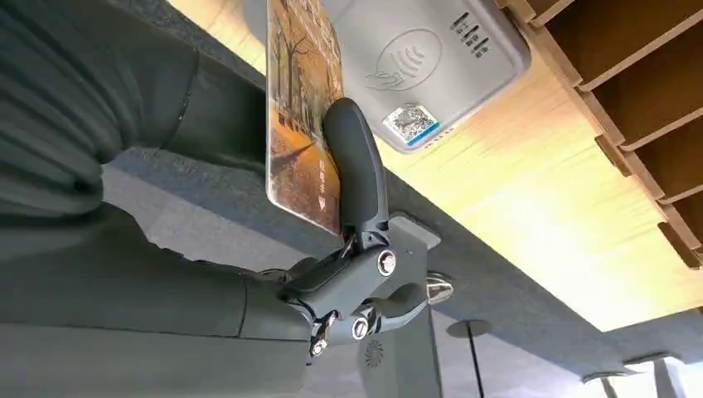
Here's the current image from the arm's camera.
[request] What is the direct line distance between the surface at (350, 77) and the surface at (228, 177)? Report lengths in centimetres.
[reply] 129.9 cm
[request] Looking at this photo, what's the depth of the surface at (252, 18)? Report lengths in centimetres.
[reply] 19.4 cm
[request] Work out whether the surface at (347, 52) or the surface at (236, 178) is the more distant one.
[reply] the surface at (236, 178)
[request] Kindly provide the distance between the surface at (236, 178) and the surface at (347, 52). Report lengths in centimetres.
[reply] 130.3 cm
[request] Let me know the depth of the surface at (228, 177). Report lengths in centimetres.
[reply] 138.7 cm
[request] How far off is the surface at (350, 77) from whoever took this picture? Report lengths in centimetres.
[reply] 17.9 cm
